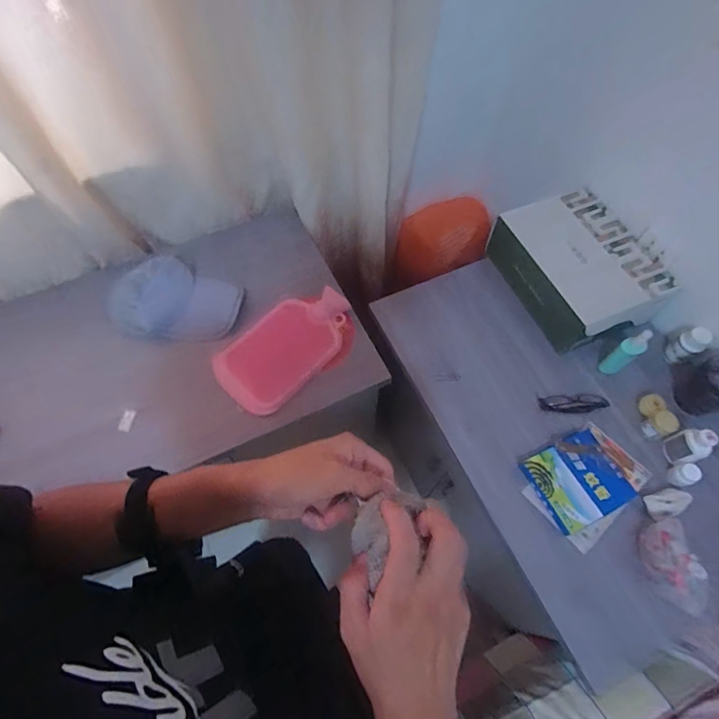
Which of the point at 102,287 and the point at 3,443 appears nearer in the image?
the point at 3,443

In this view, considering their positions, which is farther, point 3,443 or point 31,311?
point 31,311

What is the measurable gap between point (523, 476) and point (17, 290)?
1.209m

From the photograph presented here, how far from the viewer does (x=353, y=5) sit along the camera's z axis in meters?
0.723

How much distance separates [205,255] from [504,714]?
1.184 m

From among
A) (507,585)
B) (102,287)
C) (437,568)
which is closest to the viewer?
(437,568)

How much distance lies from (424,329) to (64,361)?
816 millimetres

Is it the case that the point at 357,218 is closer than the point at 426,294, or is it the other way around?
the point at 426,294

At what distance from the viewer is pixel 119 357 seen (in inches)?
37.52

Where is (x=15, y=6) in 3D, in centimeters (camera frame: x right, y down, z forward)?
(-53.1, -54.6, 66.7)

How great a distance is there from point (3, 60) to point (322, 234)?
68.4 cm

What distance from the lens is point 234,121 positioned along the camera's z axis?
90.3 centimetres

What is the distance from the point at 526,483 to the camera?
0.819 m

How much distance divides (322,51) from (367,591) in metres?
0.886

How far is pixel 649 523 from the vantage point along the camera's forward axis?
2.670 ft

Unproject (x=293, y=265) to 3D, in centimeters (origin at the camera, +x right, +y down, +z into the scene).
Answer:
(-16.6, -23.8, 109.5)

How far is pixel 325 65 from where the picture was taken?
2.706 feet

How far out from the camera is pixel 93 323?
1004 mm

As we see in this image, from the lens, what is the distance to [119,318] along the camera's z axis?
972mm

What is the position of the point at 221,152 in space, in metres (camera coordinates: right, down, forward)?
(-0.303, -0.456, 0.952)

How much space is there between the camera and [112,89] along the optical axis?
2.652 ft

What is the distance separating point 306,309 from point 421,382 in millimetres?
301

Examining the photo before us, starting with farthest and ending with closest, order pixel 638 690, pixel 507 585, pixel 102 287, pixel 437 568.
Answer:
pixel 507 585 → pixel 102 287 → pixel 638 690 → pixel 437 568
